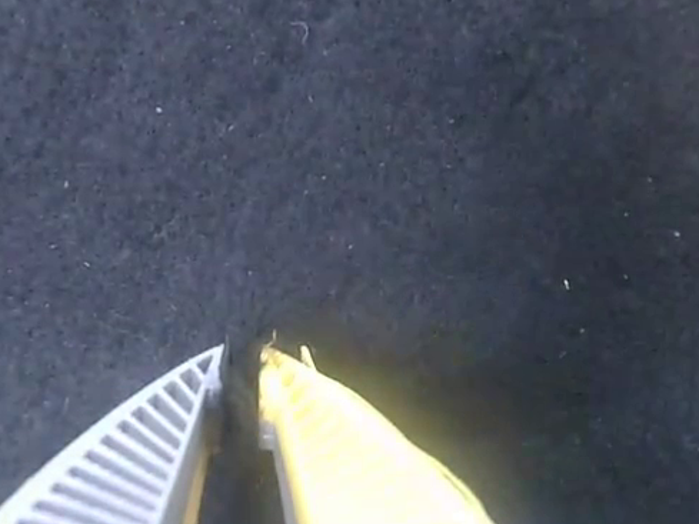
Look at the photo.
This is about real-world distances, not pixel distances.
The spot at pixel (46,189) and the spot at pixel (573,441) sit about 12.9 centimetres from each other.
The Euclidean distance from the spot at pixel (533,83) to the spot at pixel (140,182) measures 9.2 centimetres.
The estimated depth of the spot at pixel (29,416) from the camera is 13.2 centimetres.
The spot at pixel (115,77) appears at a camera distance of 13.9 centimetres.
